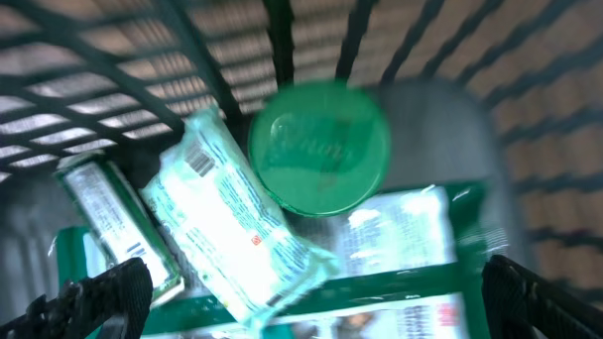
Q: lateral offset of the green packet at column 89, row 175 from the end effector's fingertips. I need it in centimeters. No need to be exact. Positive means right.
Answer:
-13
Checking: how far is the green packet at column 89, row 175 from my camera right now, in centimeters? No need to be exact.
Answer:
18
